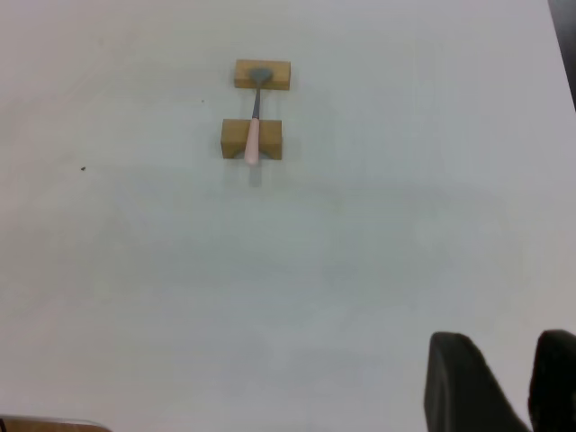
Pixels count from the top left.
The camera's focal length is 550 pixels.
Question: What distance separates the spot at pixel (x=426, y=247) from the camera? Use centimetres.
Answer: roughly 53.1 centimetres

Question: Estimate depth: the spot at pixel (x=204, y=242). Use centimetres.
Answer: roughly 52.7 centimetres

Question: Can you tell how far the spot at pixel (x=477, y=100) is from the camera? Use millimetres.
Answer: roughly 627 millimetres

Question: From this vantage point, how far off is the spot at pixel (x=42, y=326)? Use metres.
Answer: roughly 0.482 metres

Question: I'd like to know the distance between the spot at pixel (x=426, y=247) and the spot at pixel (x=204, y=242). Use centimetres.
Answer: roughly 21.4 centimetres

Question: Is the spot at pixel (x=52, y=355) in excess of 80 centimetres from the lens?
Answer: nope

